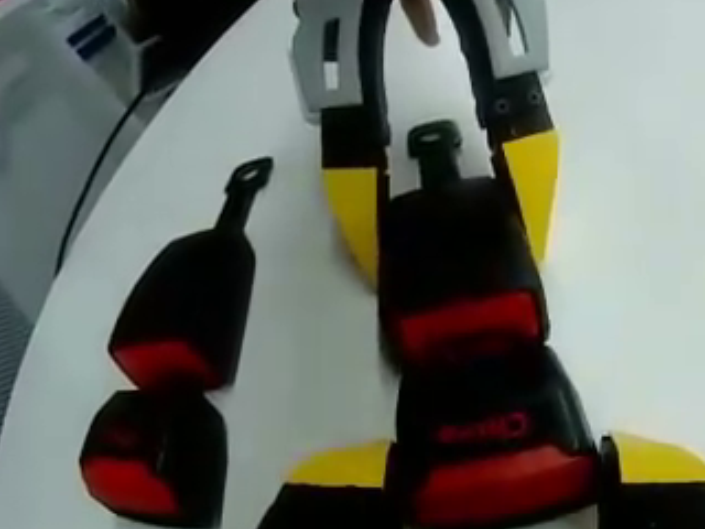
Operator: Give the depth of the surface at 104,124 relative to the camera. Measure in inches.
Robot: 15.9 inches.
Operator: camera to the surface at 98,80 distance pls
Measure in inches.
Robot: 15.9 inches.
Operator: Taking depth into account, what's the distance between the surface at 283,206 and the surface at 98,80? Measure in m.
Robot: 0.318 metres.
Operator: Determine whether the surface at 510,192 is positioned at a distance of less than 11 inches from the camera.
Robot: Yep.
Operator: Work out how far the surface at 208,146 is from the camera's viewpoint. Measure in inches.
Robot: 13.6 inches.
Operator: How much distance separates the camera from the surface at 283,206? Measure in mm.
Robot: 251 millimetres.
